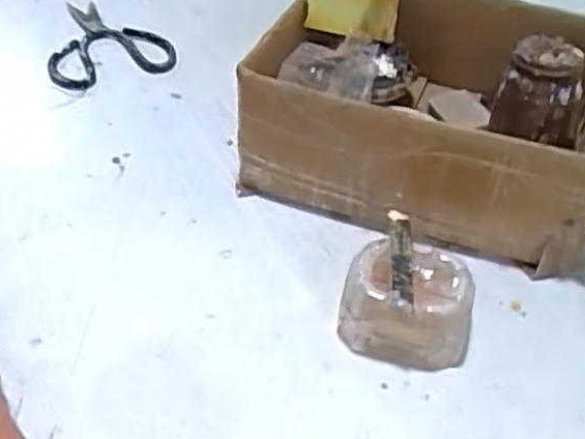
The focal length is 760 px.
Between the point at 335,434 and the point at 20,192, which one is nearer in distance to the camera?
the point at 335,434

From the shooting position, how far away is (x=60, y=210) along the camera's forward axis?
692 mm

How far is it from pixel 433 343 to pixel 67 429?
267mm

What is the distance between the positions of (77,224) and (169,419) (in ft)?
0.740

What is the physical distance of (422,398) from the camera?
56.1 cm

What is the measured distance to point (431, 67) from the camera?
2.783 feet

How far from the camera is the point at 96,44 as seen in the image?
898 mm

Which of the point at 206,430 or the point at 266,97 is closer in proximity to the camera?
the point at 206,430

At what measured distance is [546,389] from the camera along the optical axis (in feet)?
1.861

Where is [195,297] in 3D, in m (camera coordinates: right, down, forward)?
(-0.078, 0.063, 0.622)

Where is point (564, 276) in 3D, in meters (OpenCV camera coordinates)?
(0.236, 0.050, 0.647)

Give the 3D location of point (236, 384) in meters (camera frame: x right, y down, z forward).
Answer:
(-0.041, 0.121, 0.567)

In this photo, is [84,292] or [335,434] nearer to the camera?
[335,434]

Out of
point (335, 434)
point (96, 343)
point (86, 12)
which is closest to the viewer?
point (335, 434)

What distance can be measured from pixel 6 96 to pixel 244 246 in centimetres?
34.9

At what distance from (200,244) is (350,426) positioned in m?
0.219

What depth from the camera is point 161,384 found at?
1.861ft

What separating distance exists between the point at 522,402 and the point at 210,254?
0.927 ft

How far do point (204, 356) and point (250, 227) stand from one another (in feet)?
0.466

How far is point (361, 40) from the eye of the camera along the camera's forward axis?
2.378 ft

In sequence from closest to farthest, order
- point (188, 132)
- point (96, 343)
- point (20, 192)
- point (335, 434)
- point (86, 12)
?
point (335, 434) < point (96, 343) < point (20, 192) < point (188, 132) < point (86, 12)

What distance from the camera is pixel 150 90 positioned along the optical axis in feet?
2.766

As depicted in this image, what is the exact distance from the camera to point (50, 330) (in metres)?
0.594
